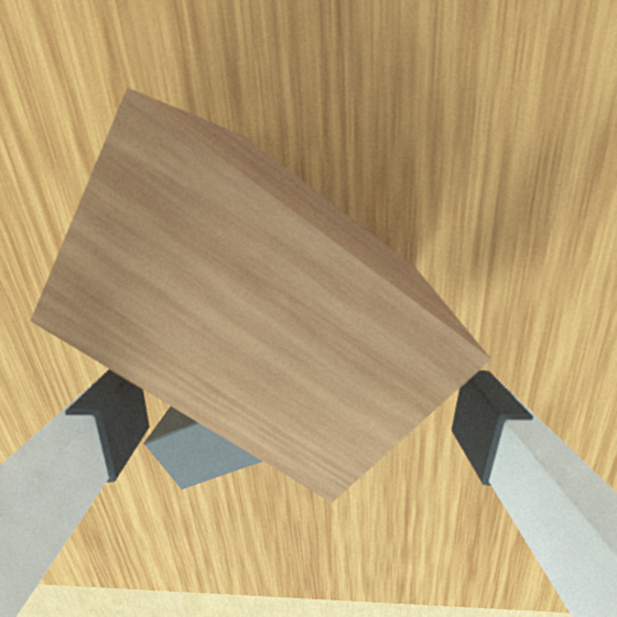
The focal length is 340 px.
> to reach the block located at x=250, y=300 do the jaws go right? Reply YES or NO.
NO.
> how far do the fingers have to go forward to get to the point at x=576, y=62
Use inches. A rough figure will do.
2 inches.
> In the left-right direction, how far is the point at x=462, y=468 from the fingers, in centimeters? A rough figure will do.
Right 8 centimeters.
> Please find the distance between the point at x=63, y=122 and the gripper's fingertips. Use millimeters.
143 millimeters.
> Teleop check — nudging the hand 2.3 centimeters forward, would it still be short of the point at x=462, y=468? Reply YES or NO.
YES.
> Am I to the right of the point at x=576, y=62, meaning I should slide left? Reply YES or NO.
NO.
